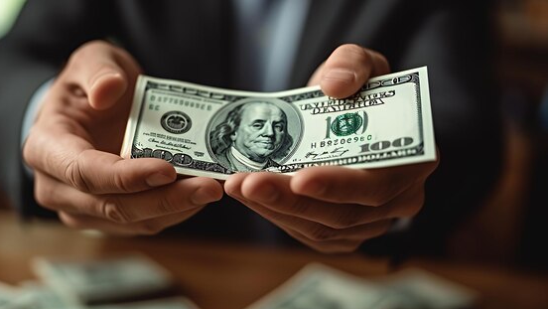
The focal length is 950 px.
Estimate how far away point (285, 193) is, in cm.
40.8
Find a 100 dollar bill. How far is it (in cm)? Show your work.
Location: (282, 126)
Opposite edges: (127, 129), (431, 123)
Size in pixels = √((431 - 127)² + (129 - 123)²) = 304 px
Real size ≈ 15.2 cm
Depth = focal length × real size / size in pixels = 950 × 15.2 / 304 = 47.5 cm
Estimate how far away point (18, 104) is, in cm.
60.3
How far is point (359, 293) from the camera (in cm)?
61.1
